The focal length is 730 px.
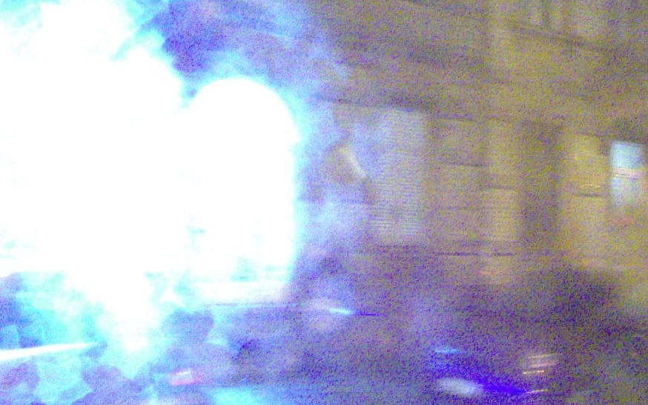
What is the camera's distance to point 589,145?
13.9 m

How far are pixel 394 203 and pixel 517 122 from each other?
290 cm

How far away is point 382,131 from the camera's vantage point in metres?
11.5

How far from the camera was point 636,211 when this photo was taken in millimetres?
14935

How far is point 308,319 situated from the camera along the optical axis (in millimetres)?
8279

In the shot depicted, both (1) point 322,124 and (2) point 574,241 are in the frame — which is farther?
(2) point 574,241

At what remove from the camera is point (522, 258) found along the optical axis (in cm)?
1278

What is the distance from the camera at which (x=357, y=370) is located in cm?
882

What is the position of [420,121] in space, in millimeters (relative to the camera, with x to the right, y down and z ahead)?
(1508, -1231, 11895)

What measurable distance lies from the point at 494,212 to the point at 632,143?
14.3 feet

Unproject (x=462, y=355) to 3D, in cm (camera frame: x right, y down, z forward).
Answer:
(121, 130, 648)

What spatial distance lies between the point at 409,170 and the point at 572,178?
3569 mm

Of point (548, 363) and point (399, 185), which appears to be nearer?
point (548, 363)

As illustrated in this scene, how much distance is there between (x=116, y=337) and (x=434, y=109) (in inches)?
339

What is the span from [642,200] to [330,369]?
9.25 meters

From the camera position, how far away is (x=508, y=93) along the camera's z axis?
12733mm

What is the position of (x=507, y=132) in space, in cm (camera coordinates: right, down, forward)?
(304, -112, 1263)

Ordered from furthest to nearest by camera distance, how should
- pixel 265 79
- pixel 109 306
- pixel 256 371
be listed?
pixel 265 79 → pixel 256 371 → pixel 109 306

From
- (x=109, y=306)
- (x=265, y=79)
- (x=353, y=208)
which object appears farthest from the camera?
(x=353, y=208)

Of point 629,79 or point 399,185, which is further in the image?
point 629,79

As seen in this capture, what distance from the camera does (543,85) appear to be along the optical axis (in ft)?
43.4

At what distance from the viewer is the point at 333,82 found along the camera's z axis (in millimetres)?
10579

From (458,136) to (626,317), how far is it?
5.93m
